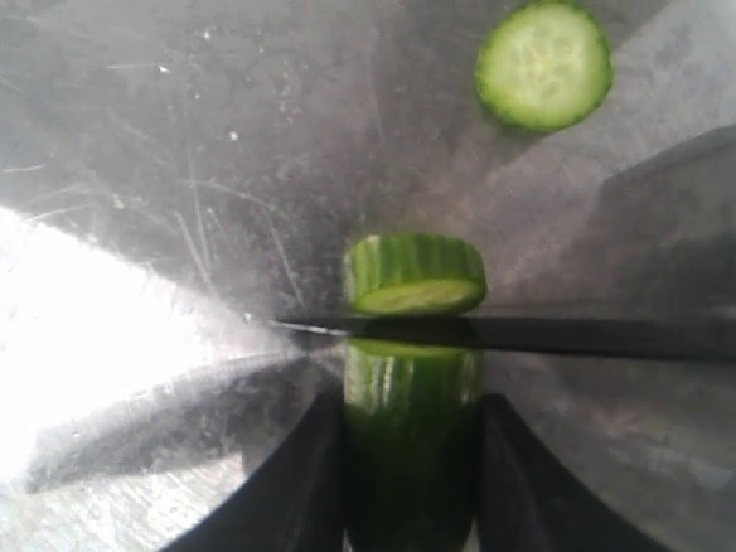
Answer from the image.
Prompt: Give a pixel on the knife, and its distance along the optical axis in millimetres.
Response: (591,337), 128 millimeters

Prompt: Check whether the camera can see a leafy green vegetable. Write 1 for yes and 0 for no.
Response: 0

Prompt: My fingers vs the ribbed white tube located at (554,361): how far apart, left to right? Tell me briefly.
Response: I don't see the ribbed white tube anywhere in the frame.

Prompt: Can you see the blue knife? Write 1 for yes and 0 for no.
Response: 0

